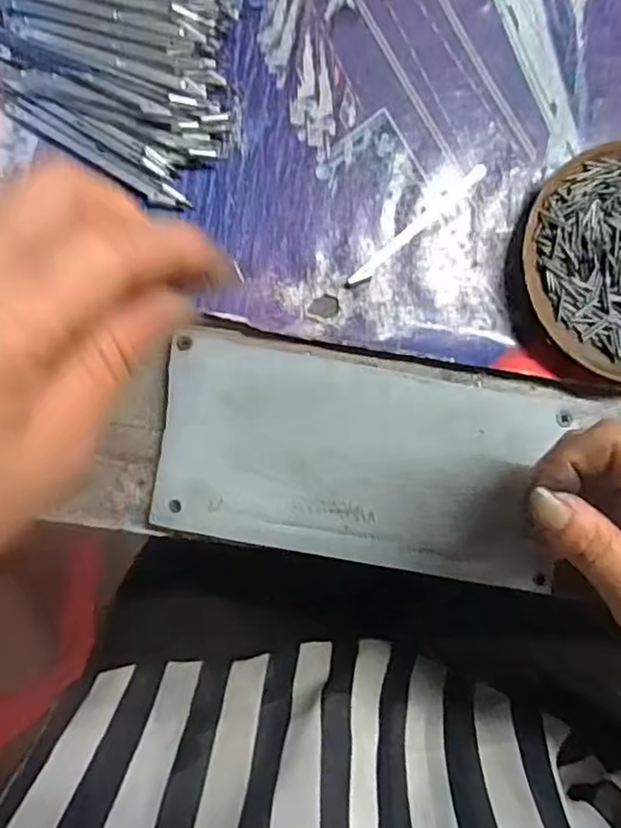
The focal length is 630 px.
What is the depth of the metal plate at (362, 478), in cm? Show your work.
Edges: (170, 353), (577, 423)
Physical span ≈ 20.1 cm
Apparent span = √((577 - 170)² + (423 - 353)²) = 413 px
Distance from the camera = focal length · physical span / apparent span = 630 · 20.1 / 413 = 30.7 cm
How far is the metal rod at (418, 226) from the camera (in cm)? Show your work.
Edges: (344, 283), (483, 164)
Physical span ≈ 9.1 cm
Apparent span = √((483 - 344)² + (283 - 164)²) = 183 px
Distance from the camera = focal length · physical span / apparent span = 630 · 9.1 / 183 = 31.3 cm
